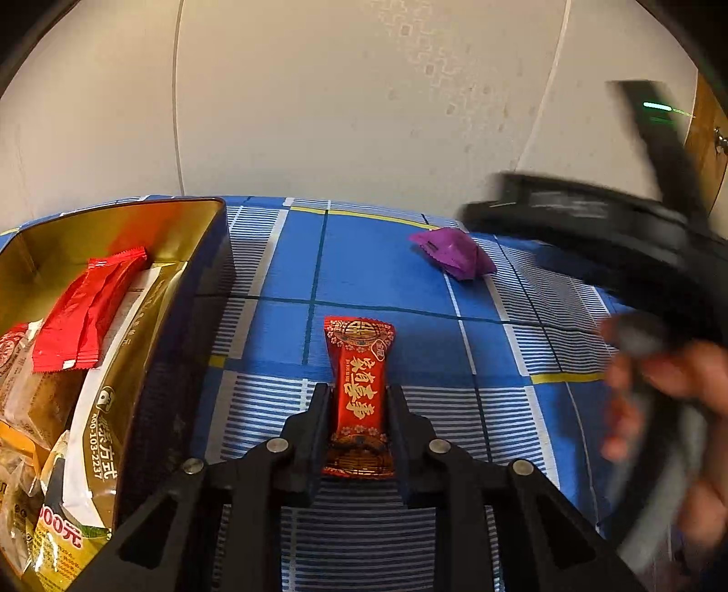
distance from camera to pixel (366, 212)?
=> 248 millimeters
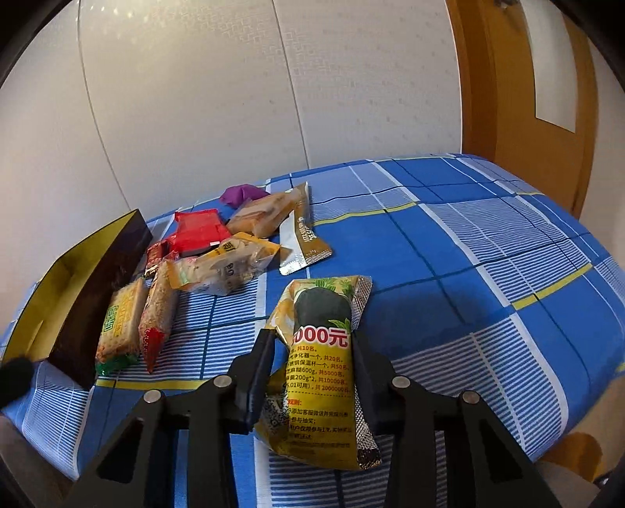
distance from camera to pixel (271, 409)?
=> 88 millimeters
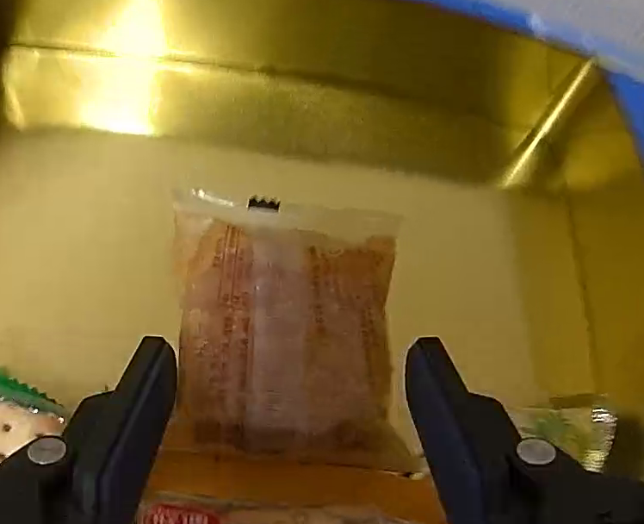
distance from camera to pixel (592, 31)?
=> 330 millimeters
